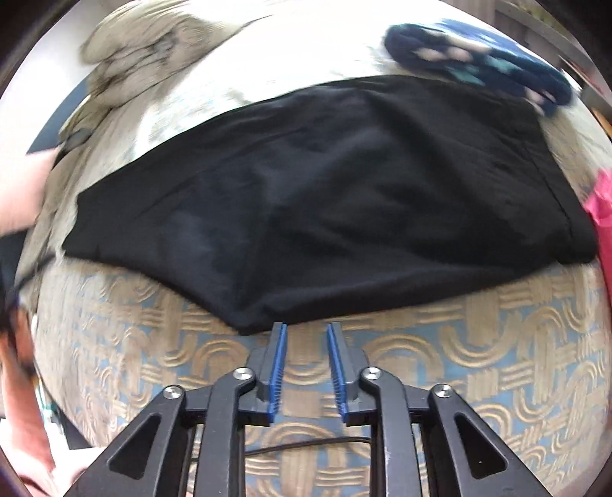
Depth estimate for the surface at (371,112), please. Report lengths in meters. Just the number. 0.180
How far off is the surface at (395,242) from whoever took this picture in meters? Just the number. 0.149
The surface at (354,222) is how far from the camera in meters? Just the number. 0.160
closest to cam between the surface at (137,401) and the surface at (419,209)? surface at (419,209)
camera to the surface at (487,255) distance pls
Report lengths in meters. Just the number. 0.128
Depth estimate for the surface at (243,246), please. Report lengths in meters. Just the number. 0.169
